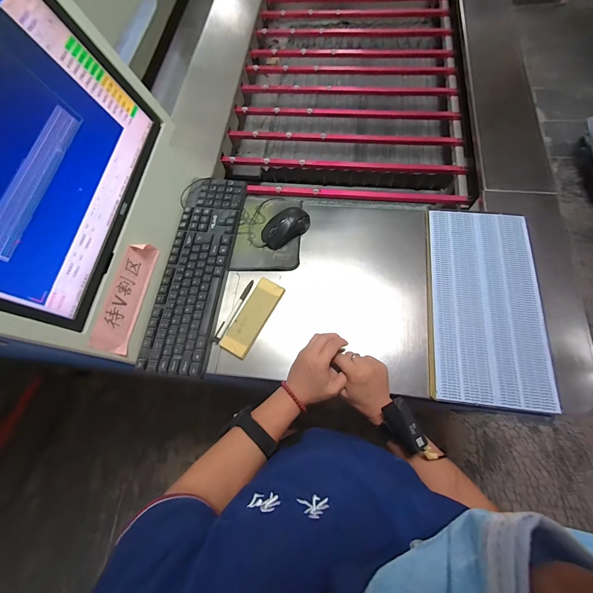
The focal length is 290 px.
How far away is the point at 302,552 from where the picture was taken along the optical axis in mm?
187

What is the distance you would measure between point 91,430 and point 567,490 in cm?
211.4

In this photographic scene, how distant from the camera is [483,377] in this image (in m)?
0.493

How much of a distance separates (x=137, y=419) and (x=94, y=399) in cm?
25.6

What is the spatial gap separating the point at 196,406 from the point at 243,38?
58.80 inches

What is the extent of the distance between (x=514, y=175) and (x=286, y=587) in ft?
2.889

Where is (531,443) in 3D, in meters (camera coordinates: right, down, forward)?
(1.011, 0.632, 1.265)

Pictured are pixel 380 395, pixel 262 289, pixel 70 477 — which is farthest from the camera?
pixel 70 477

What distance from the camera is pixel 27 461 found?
4.420 ft

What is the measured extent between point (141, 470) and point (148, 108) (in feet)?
4.732

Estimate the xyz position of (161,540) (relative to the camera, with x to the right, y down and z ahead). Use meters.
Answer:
(-0.104, 0.188, 0.226)

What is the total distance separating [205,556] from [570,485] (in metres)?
1.680

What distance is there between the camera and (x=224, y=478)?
0.378m

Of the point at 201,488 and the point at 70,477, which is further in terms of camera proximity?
the point at 70,477

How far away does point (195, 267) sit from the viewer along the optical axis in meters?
0.585

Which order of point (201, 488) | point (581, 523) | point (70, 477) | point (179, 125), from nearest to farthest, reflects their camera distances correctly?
1. point (201, 488)
2. point (179, 125)
3. point (581, 523)
4. point (70, 477)

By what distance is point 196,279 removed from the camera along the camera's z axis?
0.574 metres

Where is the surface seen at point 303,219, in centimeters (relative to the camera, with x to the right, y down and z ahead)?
(1.4, -16.0, 61.4)

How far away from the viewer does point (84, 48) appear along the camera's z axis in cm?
47.3

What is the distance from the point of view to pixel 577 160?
180.1 cm

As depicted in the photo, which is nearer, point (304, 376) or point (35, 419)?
point (304, 376)

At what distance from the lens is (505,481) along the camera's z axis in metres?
1.218

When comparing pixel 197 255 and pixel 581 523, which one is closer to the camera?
pixel 197 255
